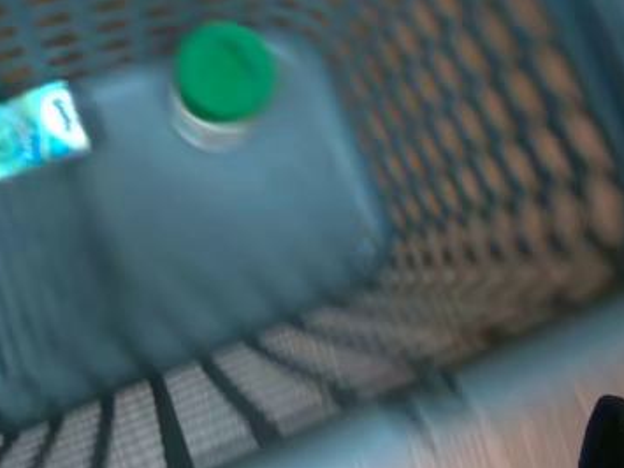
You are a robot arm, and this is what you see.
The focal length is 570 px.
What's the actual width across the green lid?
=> 6.6 centimetres
